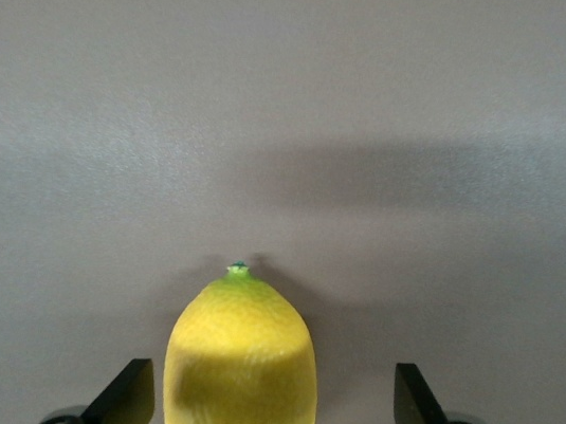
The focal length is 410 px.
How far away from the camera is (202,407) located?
14.2 cm

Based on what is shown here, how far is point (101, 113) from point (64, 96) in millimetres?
17

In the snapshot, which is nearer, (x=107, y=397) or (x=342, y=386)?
(x=107, y=397)

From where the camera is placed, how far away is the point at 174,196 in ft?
0.63

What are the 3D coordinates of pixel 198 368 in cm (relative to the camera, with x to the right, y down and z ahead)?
(-3.0, 5.6, 14.6)

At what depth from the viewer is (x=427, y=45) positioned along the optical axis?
0.18 metres

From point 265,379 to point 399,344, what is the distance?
0.08 m

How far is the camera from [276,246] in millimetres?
194

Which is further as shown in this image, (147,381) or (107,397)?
(147,381)

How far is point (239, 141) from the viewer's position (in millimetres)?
189

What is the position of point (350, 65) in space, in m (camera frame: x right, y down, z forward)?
(0.030, -0.066, 0.185)

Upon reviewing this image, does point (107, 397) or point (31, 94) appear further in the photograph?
point (31, 94)

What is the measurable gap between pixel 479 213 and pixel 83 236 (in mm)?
187

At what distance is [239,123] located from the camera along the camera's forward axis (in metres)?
0.19

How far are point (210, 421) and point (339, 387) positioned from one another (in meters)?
0.08

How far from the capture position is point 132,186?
0.19 m

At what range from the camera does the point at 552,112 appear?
0.610 feet
